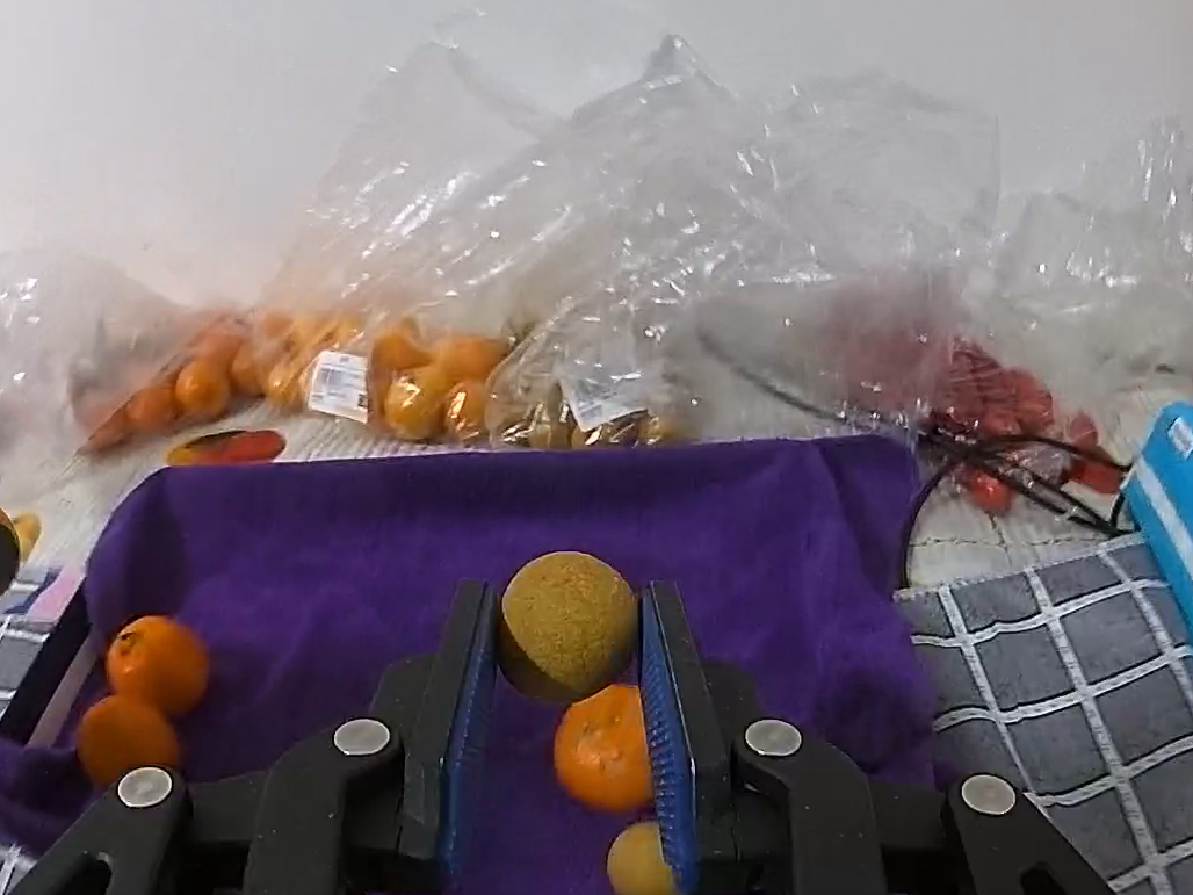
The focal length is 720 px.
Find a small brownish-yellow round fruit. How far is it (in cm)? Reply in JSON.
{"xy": [566, 641], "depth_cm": 10.8}
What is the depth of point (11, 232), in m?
0.498
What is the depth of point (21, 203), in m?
0.480
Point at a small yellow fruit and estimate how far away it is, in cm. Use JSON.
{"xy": [644, 867], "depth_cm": 16.9}
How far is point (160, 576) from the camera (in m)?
0.298
